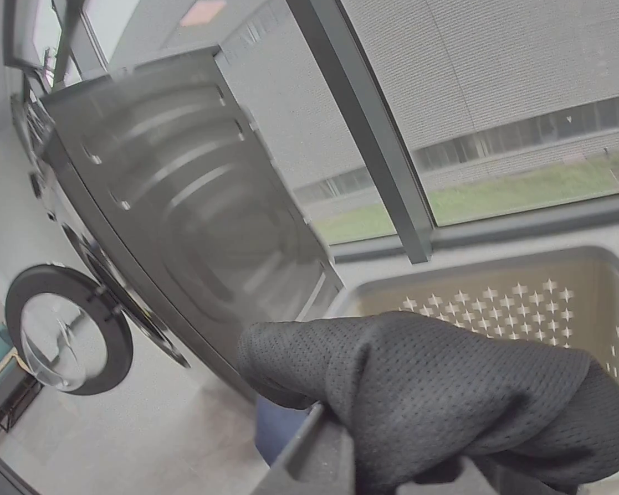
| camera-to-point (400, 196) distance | 812mm |
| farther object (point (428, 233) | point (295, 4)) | Point (428, 233) |
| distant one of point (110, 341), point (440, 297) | Point (110, 341) |
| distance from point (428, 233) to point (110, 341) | 1080mm |
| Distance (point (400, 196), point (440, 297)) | 496mm |
